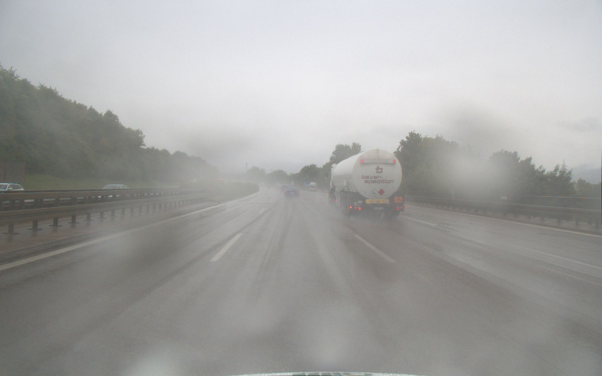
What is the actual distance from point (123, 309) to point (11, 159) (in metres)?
68.8

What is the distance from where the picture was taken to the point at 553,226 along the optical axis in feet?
66.5

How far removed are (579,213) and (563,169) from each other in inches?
1532

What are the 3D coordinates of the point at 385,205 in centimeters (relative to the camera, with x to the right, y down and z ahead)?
(364, 90, 2328)

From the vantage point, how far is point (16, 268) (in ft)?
32.3

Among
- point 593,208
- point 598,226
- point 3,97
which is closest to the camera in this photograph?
point 598,226

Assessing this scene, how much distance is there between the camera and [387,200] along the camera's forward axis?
23.3 meters

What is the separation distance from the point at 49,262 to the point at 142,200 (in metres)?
15.3

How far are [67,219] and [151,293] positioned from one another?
9.94 m

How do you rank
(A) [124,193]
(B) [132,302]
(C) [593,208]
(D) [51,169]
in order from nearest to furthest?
1. (B) [132,302]
2. (C) [593,208]
3. (A) [124,193]
4. (D) [51,169]

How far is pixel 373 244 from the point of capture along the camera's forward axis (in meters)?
23.2

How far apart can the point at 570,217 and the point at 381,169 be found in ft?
27.8

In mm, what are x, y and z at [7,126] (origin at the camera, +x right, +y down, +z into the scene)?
(-38833, -7206, 65808)

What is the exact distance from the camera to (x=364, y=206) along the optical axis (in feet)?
76.3

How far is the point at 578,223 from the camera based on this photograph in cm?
2011

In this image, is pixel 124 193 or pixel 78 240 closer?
pixel 78 240

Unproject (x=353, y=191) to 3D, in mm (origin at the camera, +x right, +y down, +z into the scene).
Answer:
(2199, 286, 23279)

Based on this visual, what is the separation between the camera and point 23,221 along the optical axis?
13.0 m

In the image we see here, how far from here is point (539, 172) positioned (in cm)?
5642

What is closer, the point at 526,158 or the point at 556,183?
the point at 556,183

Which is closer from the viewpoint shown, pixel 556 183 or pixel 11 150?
pixel 556 183

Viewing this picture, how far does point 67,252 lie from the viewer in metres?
11.8

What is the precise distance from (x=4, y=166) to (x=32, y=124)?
73.1 ft
